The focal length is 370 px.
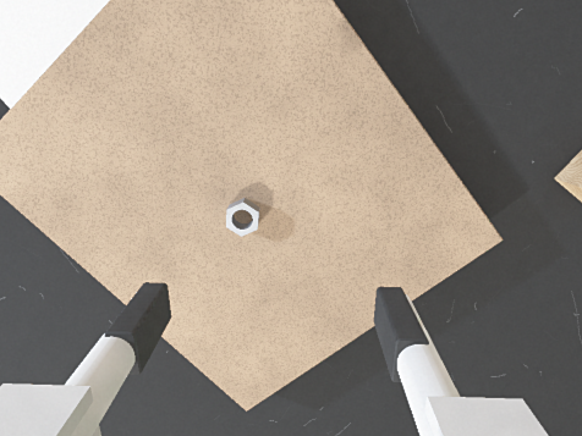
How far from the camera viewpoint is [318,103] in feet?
0.690

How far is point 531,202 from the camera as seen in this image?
0.862 ft

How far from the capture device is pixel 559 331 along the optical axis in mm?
300

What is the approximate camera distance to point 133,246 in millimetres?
239

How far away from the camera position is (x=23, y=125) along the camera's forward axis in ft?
0.693

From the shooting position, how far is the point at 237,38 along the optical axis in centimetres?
19.8

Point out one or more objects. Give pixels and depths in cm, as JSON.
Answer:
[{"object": "nut", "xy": [236, 224], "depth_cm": 22.9}, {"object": "box", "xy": [218, 134], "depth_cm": 21.5}]

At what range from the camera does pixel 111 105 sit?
20.9 centimetres

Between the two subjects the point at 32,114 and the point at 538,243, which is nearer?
the point at 32,114

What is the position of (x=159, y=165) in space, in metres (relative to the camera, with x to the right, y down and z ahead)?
(-0.080, -0.032, 0.221)

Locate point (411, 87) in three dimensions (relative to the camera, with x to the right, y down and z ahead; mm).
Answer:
(77, -83, 235)

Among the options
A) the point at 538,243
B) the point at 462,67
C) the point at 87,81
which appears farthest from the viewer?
the point at 538,243

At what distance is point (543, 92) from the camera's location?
23.7 centimetres

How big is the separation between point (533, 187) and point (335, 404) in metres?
0.233

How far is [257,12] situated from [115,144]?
0.111m

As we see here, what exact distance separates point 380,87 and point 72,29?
187 mm

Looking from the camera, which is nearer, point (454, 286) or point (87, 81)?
point (87, 81)
